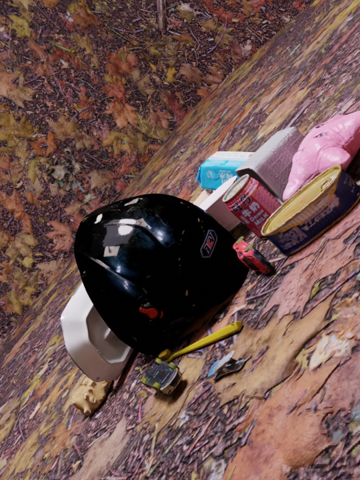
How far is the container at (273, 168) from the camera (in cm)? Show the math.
Endpoints: (294, 126), (260, 183)
Physical size: about 11.7 cm
Apparent size = sqrt((294 - 260)^2 + (183 - 126)^2) = 66 px
Focal length: about 610 px
Depth = focal length * physical size / apparent size = 610 * 11.7 / 66 = 108.1 cm
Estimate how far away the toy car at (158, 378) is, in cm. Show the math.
Endpoints: (172, 362), (155, 389)
Physical size: about 4.5 cm
Apparent size = sqrt((172 - 155)^2 + (389 - 362)^2) = 32 px
Depth = focal length * physical size / apparent size = 610 * 4.5 / 32 = 85.8 cm
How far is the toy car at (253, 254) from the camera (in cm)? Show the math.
Endpoints: (235, 241), (271, 274)
Physical size: about 7.2 cm
Apparent size = sqrt((271 - 235)^2 + (274 - 241)^2) = 49 px
Depth = focal length * physical size / apparent size = 610 * 7.2 / 49 = 89.6 cm
